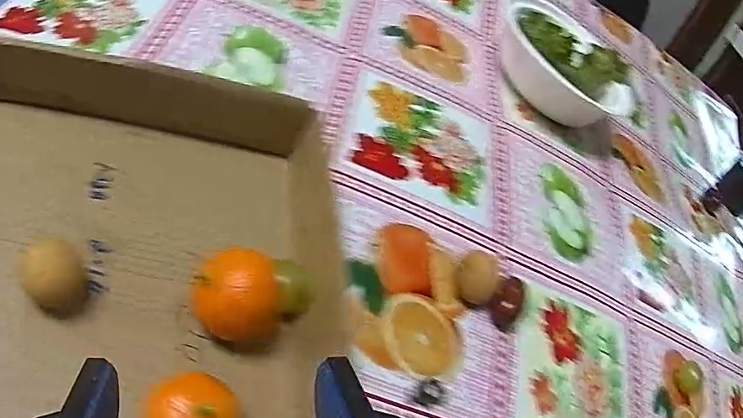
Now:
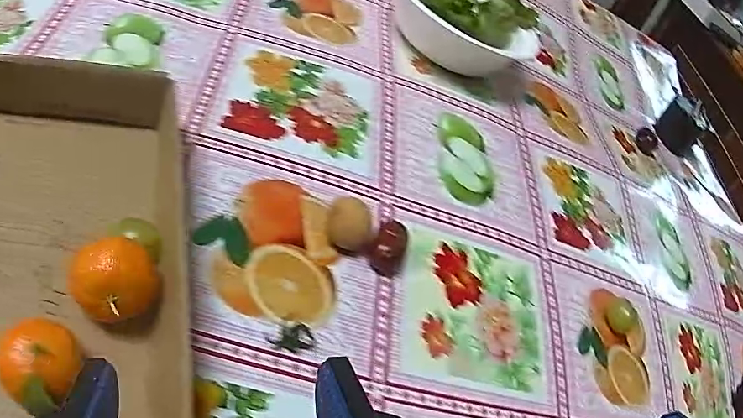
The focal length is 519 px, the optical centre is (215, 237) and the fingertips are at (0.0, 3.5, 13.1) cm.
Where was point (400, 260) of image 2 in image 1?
[517, 316]
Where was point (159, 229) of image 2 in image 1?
[303, 271]
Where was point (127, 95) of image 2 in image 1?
[264, 119]
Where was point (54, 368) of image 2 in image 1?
out of view
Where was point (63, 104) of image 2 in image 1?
[192, 121]
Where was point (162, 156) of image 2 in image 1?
[298, 190]
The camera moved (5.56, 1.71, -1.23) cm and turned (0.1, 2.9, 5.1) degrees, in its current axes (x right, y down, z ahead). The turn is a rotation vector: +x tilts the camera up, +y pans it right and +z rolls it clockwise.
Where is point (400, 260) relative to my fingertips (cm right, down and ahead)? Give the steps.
Same point in image 1: (517, 316)
Lens distortion: too large to triangulate
Depth by eye ≈ 27.3 cm
Right of the camera ≈ 10.2 cm
Down from the camera ≈ 1.3 cm
From the fingertips = (right, down, depth) - fingertips = (10.2, 1.3, 27.3) - (0.0, 3.5, 13.1) = (10.2, -2.2, 14.2) cm
Is that point where the fingertips would close? no
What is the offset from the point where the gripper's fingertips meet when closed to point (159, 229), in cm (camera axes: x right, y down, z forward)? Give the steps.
Same point in image 1: (303, 271)
Lens distortion: small
With the camera's turn undone = (303, 271) rotated by (-0.1, -2.9, -5.1) degrees = (279, 265)
Disparity in x = 279 - 159 = 120 px
Pixels from centre = 279 - 215 = 64 px
Depth = (focal length × move right - pixels from centre × move ahead) / disparity = (519 × 5.56 - 64 × (-1.23)) / 120 = (2885.64 - (-78.72)) / 120 = 2964.36 / 120 = 24.7 cm
Right of the camera = (x - centre x) × depth / focal length = (159 - 215) × 24.7 / 519 = -2.7 cm
Down from the camera = (y - centre y) × depth / focal length = (229 - 237) × 24.7 / 519 = -0.4 cm
From the fingertips = (right, down, depth) - fingertips = (-2.7, -0.4, 24.7) - (0.0, 3.5, 13.1) = (-2.7, -3.9, 11.6) cm
Is that point where the fingertips would close? no
